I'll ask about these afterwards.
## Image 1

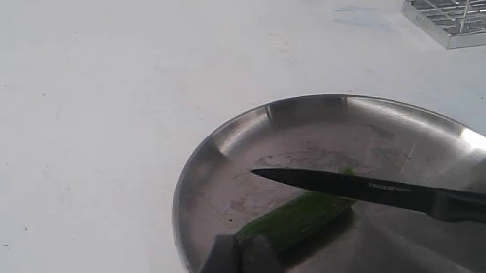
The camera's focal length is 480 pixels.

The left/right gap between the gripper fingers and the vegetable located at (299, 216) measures 3.9 centimeters to the right.
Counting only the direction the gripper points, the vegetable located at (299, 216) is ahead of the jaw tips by 16.0 centimeters.
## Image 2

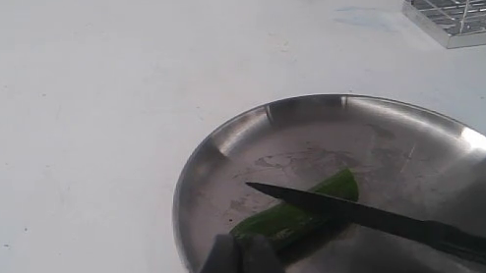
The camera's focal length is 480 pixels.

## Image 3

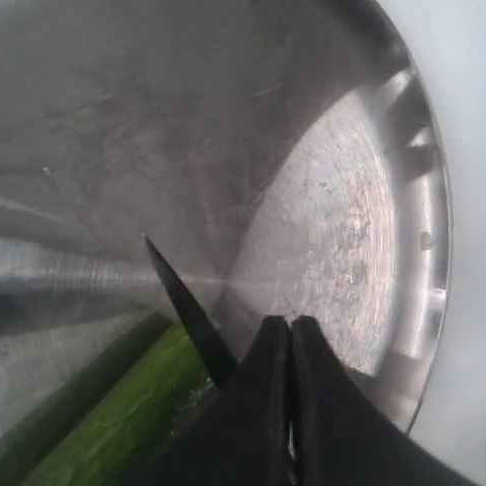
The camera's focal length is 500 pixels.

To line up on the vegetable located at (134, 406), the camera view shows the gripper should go down.
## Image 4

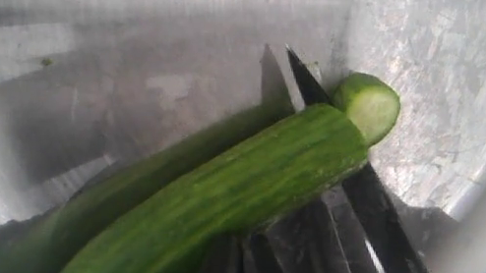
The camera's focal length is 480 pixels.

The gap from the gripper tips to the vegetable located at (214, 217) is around 1.8 centimeters.
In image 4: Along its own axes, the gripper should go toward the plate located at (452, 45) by 7.8 centimeters to the right and 4.2 centimeters up.
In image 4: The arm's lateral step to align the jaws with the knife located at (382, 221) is 4.6 centimeters to the right.
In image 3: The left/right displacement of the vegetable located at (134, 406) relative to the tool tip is 4.6 centimeters to the left.
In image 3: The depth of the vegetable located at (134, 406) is 15.0 centimeters.
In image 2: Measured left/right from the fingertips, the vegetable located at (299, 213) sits 4.0 centimeters to the right.
